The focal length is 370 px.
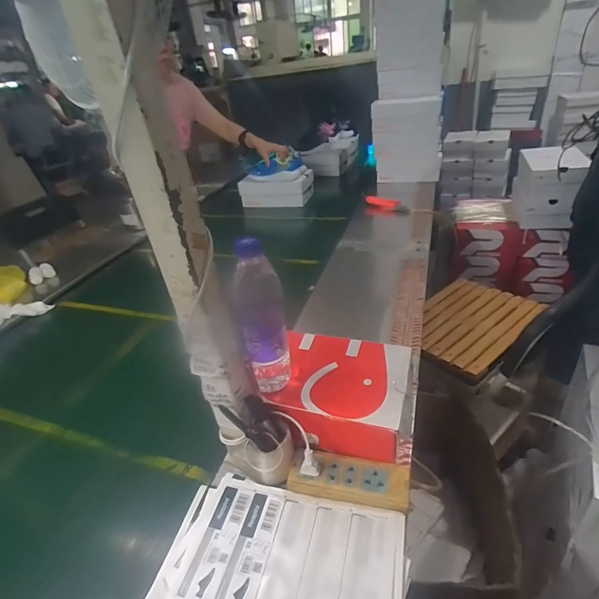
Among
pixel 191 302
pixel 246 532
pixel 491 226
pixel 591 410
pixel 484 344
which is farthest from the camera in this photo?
pixel 491 226

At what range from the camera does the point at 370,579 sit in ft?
1.299

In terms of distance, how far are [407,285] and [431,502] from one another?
52.0 centimetres

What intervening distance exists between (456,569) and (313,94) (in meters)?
2.182

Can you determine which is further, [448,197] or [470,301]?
[448,197]

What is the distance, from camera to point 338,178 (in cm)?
191.2

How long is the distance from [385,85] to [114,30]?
154.5cm

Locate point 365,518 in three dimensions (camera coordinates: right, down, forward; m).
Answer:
(0.081, 0.265, 0.448)

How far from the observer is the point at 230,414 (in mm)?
470

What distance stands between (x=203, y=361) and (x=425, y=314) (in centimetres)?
78.9

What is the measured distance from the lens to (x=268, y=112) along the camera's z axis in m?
2.099

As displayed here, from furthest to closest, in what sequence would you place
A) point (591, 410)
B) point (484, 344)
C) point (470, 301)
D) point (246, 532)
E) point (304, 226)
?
point (304, 226) > point (470, 301) > point (484, 344) > point (591, 410) > point (246, 532)

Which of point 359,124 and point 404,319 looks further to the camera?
point 359,124

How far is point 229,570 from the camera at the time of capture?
1.381ft

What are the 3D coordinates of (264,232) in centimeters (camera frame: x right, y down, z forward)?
(-15.9, -30.9, 170.2)

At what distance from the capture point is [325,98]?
2.118 metres

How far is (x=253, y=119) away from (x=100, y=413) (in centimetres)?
172.5

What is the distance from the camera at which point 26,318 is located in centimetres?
101.8

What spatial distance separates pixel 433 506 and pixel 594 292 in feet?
2.891

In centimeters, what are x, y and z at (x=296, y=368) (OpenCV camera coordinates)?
(-0.4, 10.8, 57.4)

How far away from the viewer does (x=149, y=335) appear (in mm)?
1142

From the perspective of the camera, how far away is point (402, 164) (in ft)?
5.064

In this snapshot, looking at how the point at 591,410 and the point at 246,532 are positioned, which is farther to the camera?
the point at 591,410
